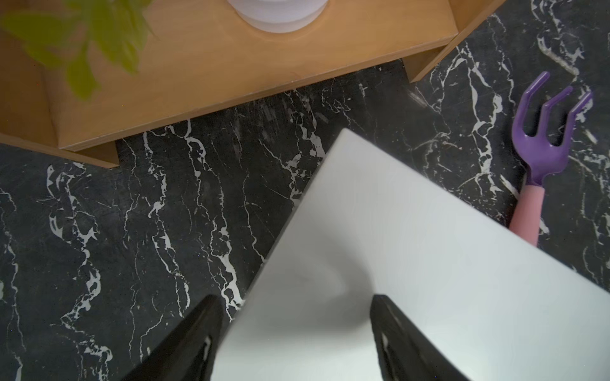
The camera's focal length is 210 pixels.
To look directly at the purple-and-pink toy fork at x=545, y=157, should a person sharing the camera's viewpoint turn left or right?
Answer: Right
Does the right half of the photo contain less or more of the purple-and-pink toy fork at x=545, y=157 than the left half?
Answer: More
